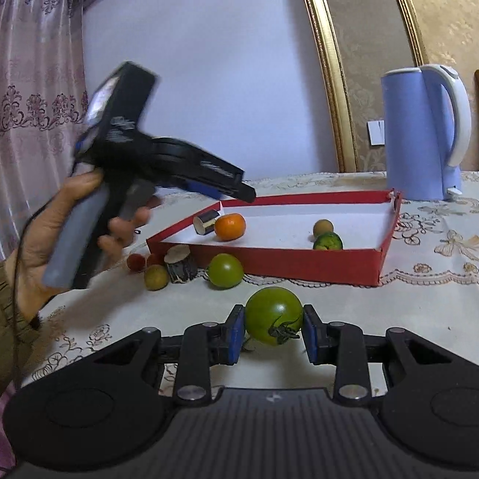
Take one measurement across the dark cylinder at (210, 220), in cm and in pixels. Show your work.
Actual size ≈ 4.7 cm
Endpoints: (194, 228), (220, 216)
Apparent size = √((220 - 194)² + (228 - 216)²) = 29 px
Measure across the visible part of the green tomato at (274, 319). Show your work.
Actual size ≈ 3.0 cm
Endpoints: (274, 286), (274, 345)
Apparent size = 345 - 286 = 59 px
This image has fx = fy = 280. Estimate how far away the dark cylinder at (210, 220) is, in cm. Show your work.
Distance from the camera = focal length · actual size / apparent size = 280 · 4.7 / 29 = 45.4 cm
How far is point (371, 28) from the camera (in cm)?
72.7
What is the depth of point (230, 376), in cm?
16.2
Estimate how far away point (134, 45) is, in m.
0.978
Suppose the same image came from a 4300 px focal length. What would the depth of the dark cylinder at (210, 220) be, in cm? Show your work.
Distance from the camera = focal length · actual size / apparent size = 4300 · 4.7 / 29 = 696.9 cm
